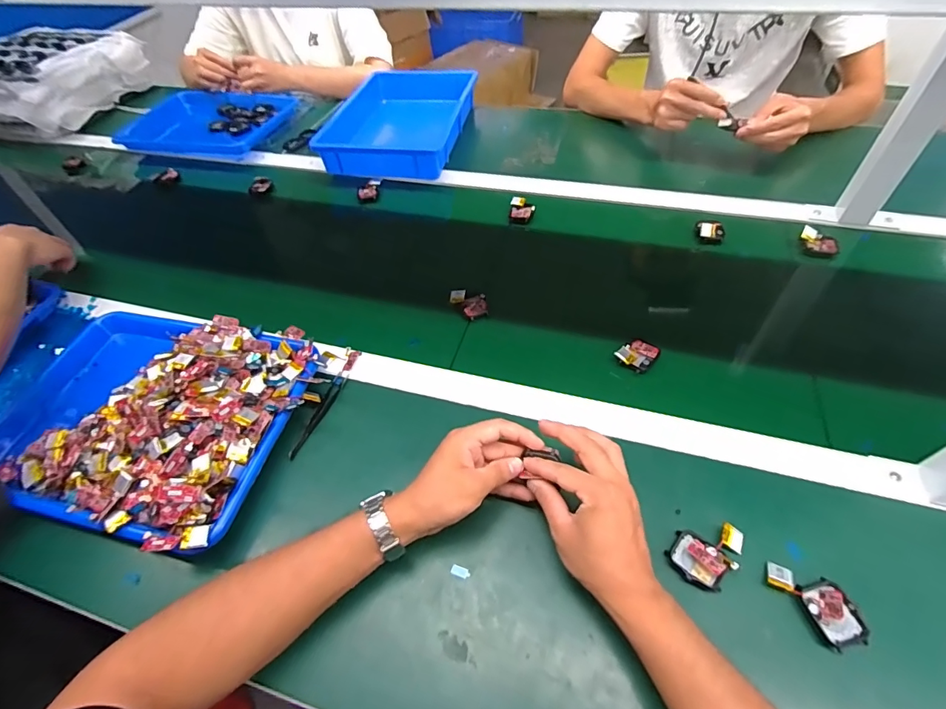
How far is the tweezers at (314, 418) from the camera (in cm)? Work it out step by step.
Opposite edges: (343, 376), (288, 459)
Actual size across the line of sight ≈ 11.5 cm
Size in pixels = sqrt((343 - 288)^2 + (459 - 376)^2) = 100 px
Focal length ≈ 450 px
Depth = focal length * actual size / size in pixels = 450 * 11.5 / 100 = 51.8 cm
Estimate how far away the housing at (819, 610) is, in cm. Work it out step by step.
Opposite edges: (770, 561), (852, 645)
Actual size across the line of sight ≈ 9.6 cm
Size in pixels = sqrt((852 - 770)^2 + (645 - 561)^2) = 117 px
Depth = focal length * actual size / size in pixels = 450 * 9.6 / 117 = 36.9 cm
